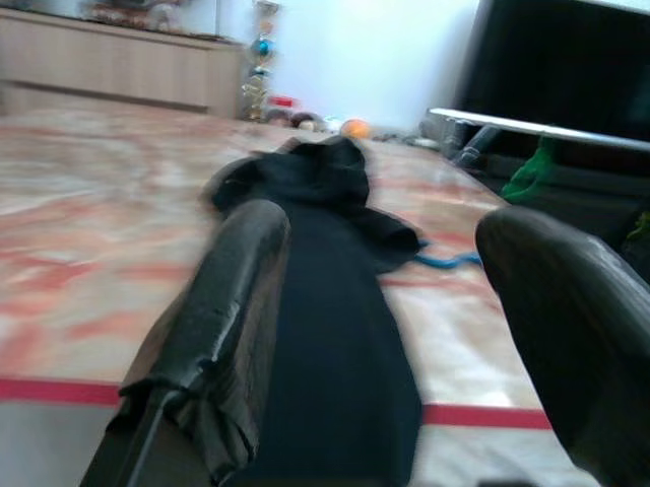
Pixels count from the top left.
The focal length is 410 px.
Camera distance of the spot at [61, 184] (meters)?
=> Approximately 0.444 m.
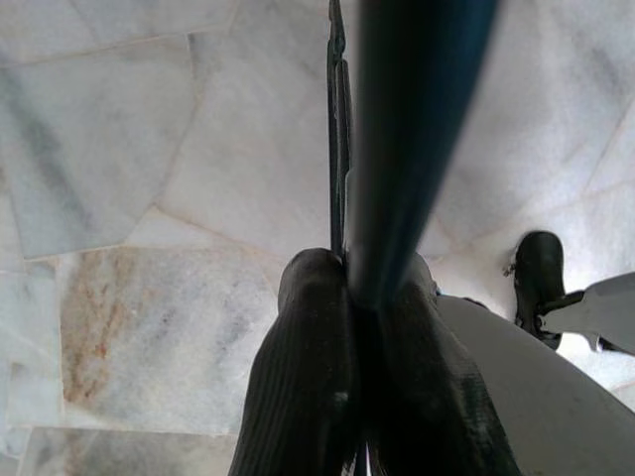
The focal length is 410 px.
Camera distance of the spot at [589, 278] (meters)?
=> Approximately 0.620 m.
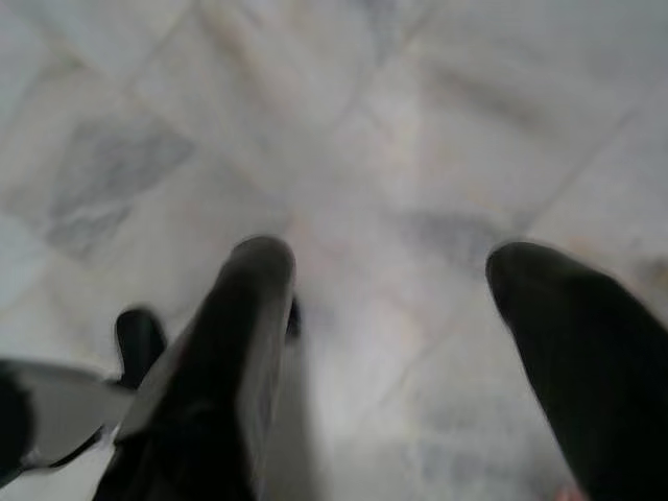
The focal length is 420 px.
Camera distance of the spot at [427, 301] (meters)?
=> Approximately 0.620 m.
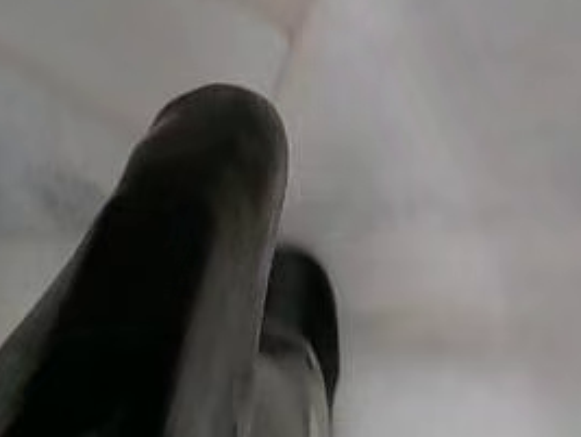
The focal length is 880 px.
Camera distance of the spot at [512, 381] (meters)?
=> Approximately 0.646 m.
